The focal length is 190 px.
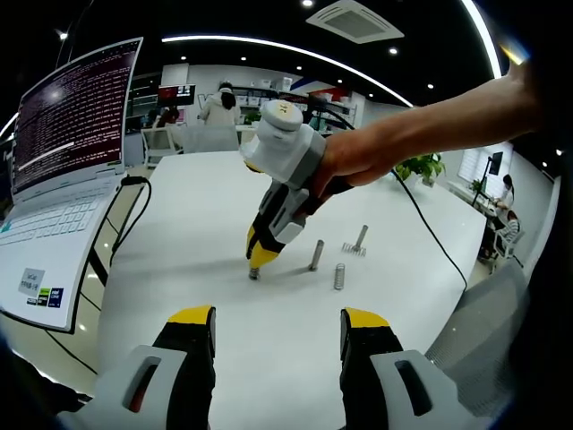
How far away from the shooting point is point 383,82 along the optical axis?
150.65 inches

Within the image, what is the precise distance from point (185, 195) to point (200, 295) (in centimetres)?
35.4

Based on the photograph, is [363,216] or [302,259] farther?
[363,216]

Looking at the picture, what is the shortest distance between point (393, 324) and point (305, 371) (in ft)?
0.508

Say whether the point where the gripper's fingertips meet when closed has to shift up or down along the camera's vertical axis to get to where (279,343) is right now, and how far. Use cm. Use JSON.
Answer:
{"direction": "down", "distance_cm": 8.7}

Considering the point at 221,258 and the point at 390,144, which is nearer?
the point at 390,144

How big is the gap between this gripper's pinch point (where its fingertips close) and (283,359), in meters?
0.118

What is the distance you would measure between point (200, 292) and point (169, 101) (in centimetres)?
337.5

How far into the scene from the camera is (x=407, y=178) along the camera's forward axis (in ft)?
2.605

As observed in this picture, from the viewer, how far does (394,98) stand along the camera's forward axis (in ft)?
15.510

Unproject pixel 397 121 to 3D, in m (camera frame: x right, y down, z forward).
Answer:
(0.122, -0.108, 0.152)

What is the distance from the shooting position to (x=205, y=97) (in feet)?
14.420

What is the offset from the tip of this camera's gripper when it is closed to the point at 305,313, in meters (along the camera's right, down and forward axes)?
(0.030, 0.065, 0.125)

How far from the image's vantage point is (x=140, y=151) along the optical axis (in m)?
3.411

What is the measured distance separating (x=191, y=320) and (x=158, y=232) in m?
0.338

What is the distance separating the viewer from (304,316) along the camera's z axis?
236 mm

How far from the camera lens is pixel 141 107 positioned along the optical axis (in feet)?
11.492

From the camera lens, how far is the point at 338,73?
4538 millimetres

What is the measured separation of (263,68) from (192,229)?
6355mm

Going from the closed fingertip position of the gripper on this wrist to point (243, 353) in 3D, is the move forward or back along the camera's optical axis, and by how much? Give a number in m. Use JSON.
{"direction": "forward", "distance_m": 0.064}

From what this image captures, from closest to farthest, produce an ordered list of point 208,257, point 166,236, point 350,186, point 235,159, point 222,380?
1. point 222,380
2. point 350,186
3. point 208,257
4. point 166,236
5. point 235,159

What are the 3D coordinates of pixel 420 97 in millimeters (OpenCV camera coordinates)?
(4413, -4023, 3773)

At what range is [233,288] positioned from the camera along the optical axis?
0.855 ft

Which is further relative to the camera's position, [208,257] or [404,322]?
[208,257]

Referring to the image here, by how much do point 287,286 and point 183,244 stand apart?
0.681 ft

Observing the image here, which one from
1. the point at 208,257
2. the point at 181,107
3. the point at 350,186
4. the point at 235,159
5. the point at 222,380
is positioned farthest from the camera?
the point at 181,107

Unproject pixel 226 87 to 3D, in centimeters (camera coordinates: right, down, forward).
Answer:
(-74.5, -185.0, 201.1)
